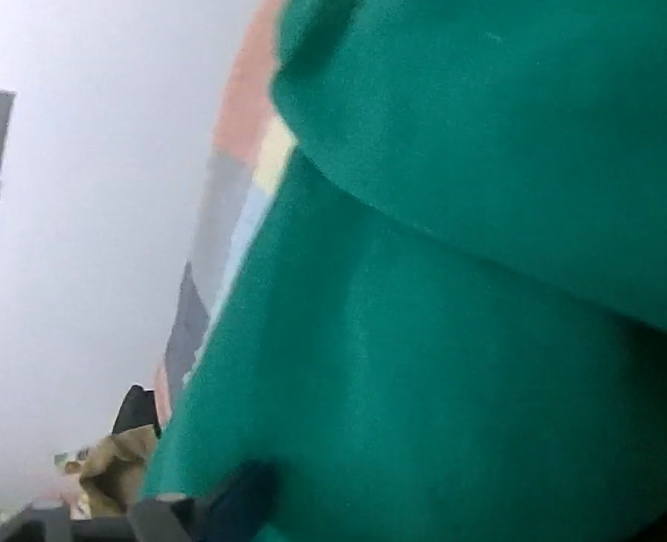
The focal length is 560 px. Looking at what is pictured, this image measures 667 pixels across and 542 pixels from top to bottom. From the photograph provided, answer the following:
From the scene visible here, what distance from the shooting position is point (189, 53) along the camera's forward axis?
130.2 centimetres

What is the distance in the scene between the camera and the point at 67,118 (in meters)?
1.288

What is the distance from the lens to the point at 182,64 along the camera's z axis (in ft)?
4.302

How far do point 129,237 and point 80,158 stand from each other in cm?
26.2

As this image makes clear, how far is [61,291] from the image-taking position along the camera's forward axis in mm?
1491

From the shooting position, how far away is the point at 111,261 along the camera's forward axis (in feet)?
4.906

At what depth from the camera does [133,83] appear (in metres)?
1.300

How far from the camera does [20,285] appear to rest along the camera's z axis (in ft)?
4.738

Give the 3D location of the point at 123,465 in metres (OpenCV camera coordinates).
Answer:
(-0.246, 0.214, 0.591)

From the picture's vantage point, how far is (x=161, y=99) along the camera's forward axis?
133.8 cm

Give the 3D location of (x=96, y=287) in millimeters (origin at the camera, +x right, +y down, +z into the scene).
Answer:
(-676, 32, 1516)

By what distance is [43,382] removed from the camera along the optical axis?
1596mm

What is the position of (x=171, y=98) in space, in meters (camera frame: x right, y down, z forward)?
(-0.411, -0.438, 1.343)
